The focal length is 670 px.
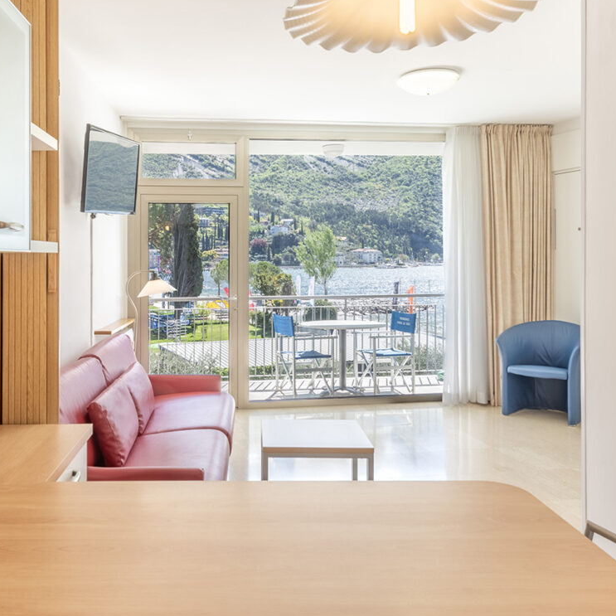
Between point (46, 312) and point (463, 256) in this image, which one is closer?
point (46, 312)

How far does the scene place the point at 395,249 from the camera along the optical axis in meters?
7.00

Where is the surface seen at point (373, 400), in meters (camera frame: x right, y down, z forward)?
(0.64, 0.89, 6.48)

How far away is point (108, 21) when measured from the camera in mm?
3371

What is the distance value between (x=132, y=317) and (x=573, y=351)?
3.88m

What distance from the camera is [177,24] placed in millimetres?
3418

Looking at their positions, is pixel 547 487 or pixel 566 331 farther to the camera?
pixel 566 331

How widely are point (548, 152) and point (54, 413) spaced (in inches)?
208

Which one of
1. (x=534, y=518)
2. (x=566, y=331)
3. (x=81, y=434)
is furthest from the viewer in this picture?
(x=566, y=331)

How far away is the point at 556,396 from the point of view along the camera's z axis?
19.4ft

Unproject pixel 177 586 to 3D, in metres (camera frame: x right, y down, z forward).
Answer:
(-0.22, 0.47, 1.14)

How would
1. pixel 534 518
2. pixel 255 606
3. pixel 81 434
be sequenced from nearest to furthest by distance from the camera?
pixel 255 606, pixel 534 518, pixel 81 434

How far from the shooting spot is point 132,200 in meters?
4.47

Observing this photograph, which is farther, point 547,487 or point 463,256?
point 463,256

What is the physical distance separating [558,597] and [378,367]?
5.67m

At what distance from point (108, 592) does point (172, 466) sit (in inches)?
75.5

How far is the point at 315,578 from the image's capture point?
1179 mm

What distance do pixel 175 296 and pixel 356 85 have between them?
2.57 m

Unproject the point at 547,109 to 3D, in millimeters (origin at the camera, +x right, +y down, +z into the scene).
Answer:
(2007, -1662, 5484)

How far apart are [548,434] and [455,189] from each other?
2329 mm

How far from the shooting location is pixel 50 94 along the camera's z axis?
2.40m

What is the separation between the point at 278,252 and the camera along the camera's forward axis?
21.7 feet

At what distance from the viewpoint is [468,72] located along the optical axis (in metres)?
4.33
